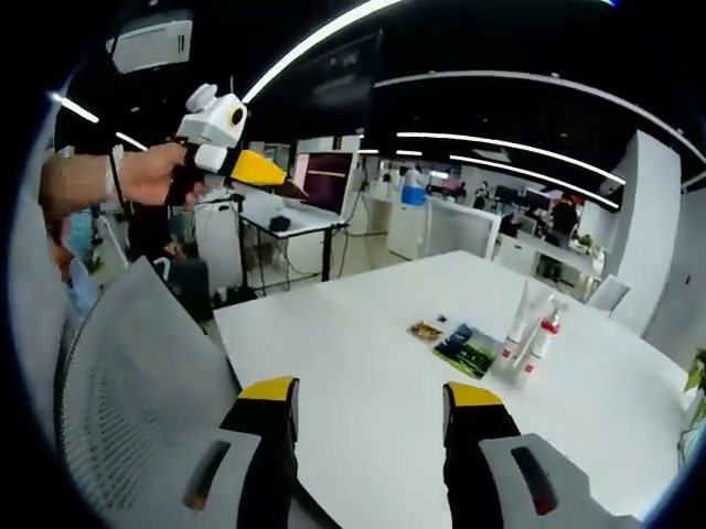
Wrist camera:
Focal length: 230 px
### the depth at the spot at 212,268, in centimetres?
149.4 centimetres

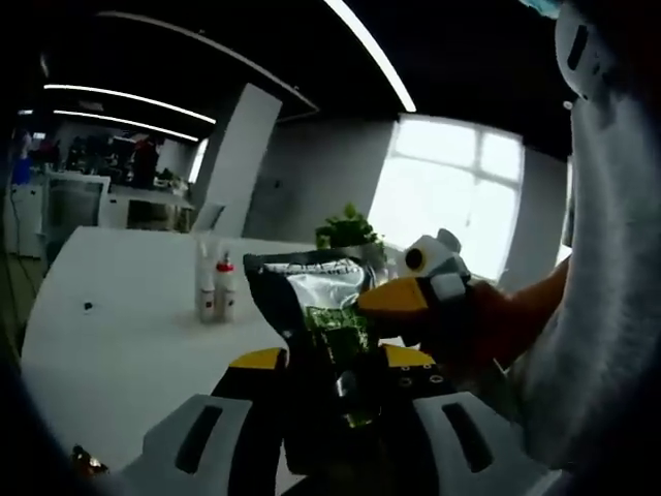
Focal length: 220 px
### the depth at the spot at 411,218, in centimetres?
250.9 centimetres

